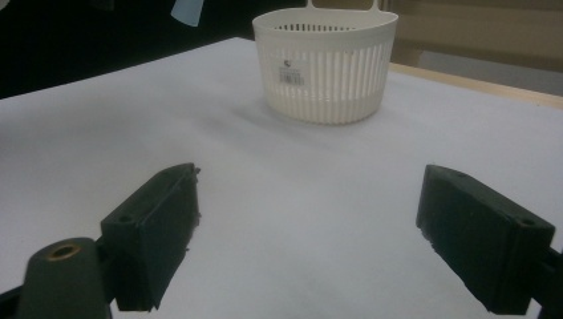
* **closer: point (336, 243) or point (35, 154):** point (336, 243)
* **depth to point (117, 204):** 0.249 metres
* **far object point (357, 295) vs point (88, 59):** point (88, 59)
* **point (210, 57) distance from lens:** 0.562 metres
* **point (255, 273) camera depth:** 0.190 metres
